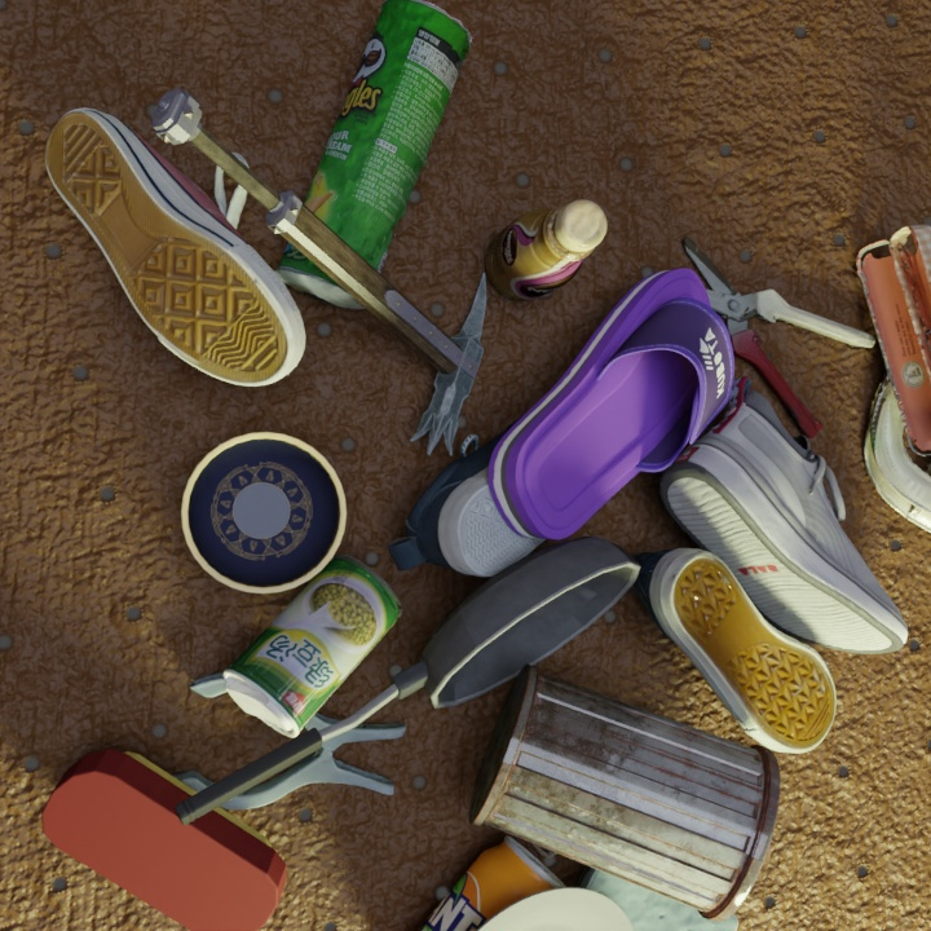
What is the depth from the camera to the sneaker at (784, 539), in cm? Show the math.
Edges: (701, 436), (901, 650)
Real size across the view: about 23.6 cm
Size in the image = sqrt((901 - 701)^2 + (650 - 436)^2) = 293 px
Focal length: about 1190 px
Depth = focal length * real size / size in the image = 1190 * 23.6 / 293 = 95.8 cm
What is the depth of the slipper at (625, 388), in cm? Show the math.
Edges: (707, 293), (506, 523)
Real size across the view: about 22.1 cm
Size in the image = sqrt((707 - 506)^2 + (523 - 293)^2) = 305 px
Depth = focal length * real size / size in the image = 1190 * 22.1 / 305 = 86.2 cm
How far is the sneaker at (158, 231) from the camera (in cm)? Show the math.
Edges: (59, 121), (280, 381)
Real size across the view: about 23.8 cm
Size in the image = sqrt((280 - 59)^2 + (381 - 121)^2) = 341 px
Depth = focal length * real size / size in the image = 1190 * 23.8 / 341 = 83.1 cm
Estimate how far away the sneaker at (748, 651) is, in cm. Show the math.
Edges: (651, 553), (814, 749)
Real size across the view: about 20.2 cm
Size in the image = sqrt((814 - 651)^2 + (749 - 553)^2) = 255 px
Depth = focal length * real size / size in the image = 1190 * 20.2 / 255 = 94.3 cm
